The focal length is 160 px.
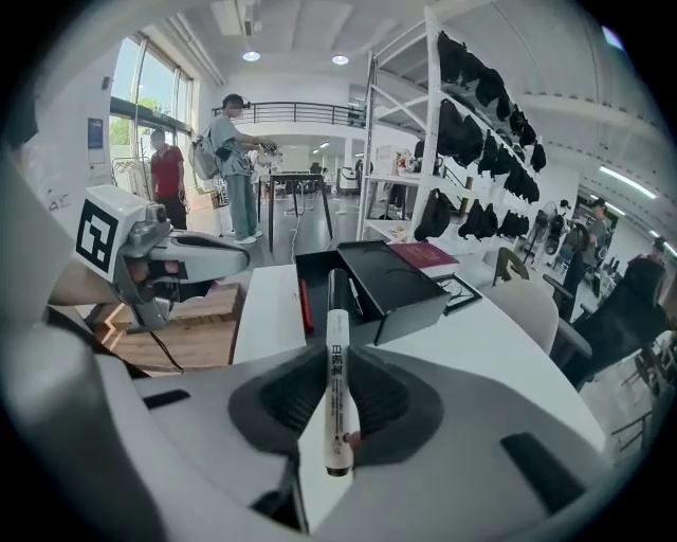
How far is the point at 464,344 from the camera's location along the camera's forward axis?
0.236m

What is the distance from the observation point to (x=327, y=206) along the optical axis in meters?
1.681

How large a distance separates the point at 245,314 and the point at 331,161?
6.089 meters

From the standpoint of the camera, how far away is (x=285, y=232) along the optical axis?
197.6 centimetres

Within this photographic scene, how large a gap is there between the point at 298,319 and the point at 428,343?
0.793 feet

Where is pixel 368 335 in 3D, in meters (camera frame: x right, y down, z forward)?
(0.046, 0.100, 0.229)

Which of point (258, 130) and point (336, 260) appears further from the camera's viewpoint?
point (258, 130)

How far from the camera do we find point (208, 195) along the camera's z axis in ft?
10.464

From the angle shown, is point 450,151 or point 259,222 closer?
point 450,151

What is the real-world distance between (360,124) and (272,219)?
584.2 cm

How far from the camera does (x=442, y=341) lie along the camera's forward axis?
24.8cm

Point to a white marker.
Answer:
(336,392)

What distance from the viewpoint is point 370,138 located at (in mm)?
910

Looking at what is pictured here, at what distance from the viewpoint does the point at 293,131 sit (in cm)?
427.9

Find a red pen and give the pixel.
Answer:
(306, 306)

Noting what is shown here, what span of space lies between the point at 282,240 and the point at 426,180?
1.543 m

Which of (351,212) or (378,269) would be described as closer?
(378,269)

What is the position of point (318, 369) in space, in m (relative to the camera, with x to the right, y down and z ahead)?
(-0.013, 0.068, 0.096)

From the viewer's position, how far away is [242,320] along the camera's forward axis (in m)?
0.274
